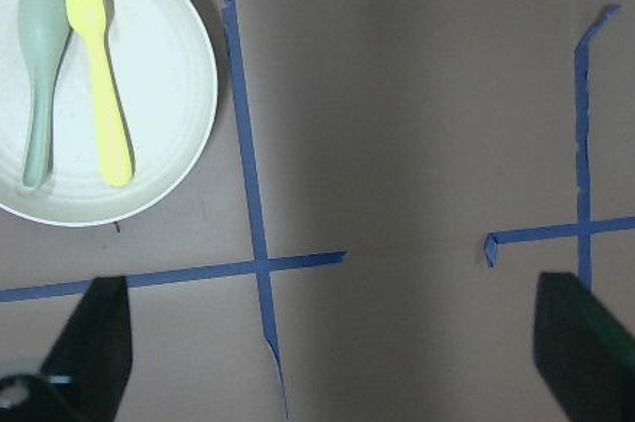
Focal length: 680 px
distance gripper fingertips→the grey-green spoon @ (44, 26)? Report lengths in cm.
About 35.5 cm from the grey-green spoon @ (44, 26).

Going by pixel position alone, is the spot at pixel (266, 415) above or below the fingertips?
The spot at pixel (266, 415) appears below the fingertips in the photo.

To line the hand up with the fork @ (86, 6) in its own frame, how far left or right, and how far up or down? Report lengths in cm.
The gripper should go 14.8 cm left and 5.7 cm up.

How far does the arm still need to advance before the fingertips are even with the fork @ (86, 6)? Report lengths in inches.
Around 11.9 in forward.

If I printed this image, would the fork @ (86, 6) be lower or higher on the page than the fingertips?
In the image, the fork @ (86, 6) appears higher than the fingertips.

